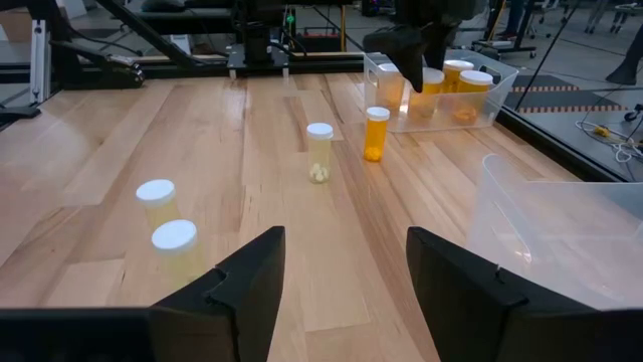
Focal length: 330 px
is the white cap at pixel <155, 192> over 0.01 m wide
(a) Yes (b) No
a
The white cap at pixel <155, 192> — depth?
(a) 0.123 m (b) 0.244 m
b
